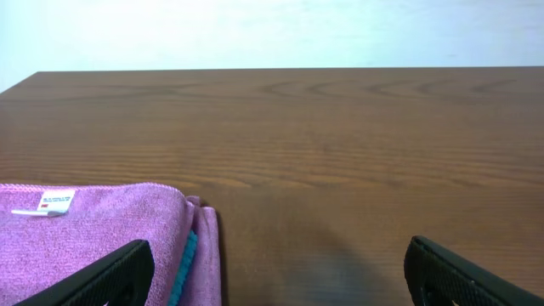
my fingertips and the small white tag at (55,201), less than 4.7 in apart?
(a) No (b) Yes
(a)
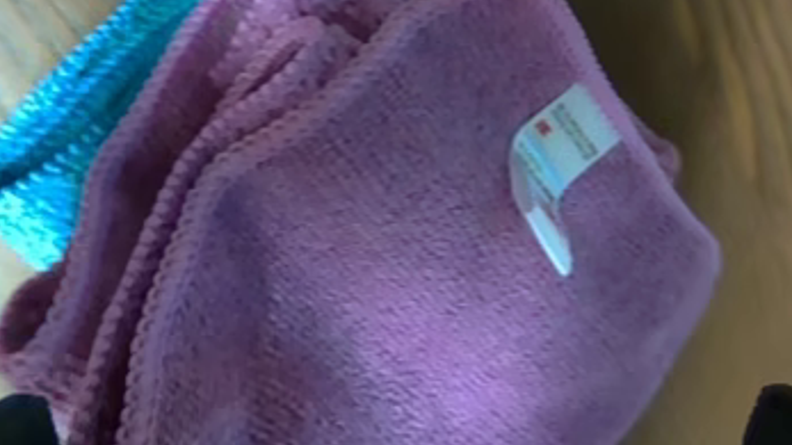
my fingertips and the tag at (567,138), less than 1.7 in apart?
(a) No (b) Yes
(a)
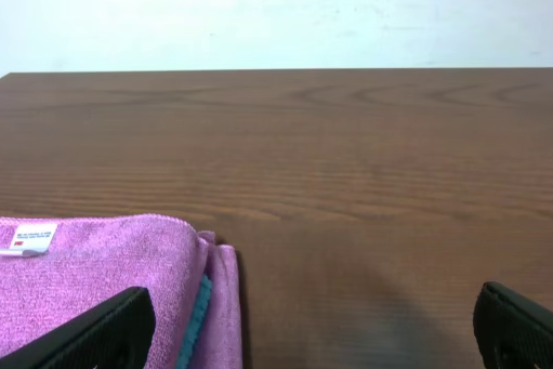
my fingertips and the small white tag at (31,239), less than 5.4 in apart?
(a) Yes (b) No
(b)
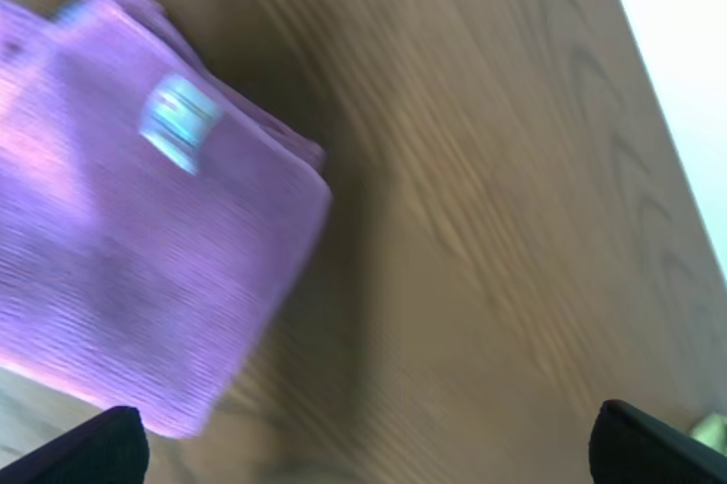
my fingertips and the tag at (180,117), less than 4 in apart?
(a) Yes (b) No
(b)
